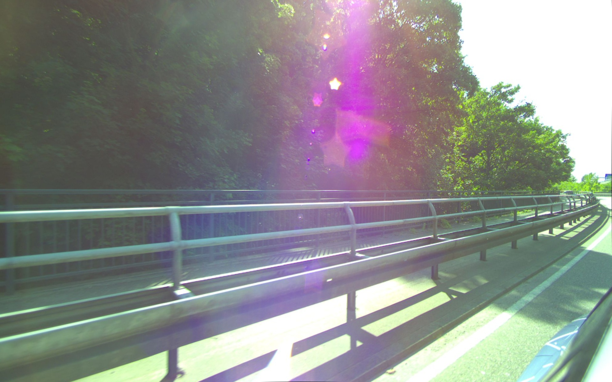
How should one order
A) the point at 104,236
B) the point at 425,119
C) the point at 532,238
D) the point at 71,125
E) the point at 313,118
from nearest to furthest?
the point at 104,236 < the point at 71,125 < the point at 532,238 < the point at 313,118 < the point at 425,119

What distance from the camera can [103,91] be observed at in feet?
23.6

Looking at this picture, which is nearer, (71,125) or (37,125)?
(71,125)

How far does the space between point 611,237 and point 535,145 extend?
80.3 ft

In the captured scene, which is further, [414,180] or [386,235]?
[414,180]

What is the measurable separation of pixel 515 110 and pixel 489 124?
2.85 meters

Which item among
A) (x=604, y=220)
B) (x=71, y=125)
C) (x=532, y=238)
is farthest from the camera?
(x=604, y=220)

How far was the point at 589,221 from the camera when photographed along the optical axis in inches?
542

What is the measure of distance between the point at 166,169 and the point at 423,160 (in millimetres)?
14129

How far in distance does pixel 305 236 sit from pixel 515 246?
22.8 feet

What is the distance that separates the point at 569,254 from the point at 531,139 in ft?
83.0

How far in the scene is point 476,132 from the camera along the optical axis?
91.7ft

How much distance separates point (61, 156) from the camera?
262 inches

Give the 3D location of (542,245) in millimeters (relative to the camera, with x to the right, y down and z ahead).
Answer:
(5859, 1366, 7709)

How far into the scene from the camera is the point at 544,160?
27312 mm

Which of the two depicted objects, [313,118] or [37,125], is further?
[313,118]

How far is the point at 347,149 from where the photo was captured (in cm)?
1542

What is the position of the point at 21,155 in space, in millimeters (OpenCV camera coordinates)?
(-5594, -617, 6302)

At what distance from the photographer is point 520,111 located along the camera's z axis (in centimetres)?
2988

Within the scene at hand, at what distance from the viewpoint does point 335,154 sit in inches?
579

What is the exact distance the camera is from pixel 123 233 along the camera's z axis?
6.18 meters

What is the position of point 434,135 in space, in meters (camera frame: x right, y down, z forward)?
(8.78, -3.30, 20.86)

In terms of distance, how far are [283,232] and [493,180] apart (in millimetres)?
20783
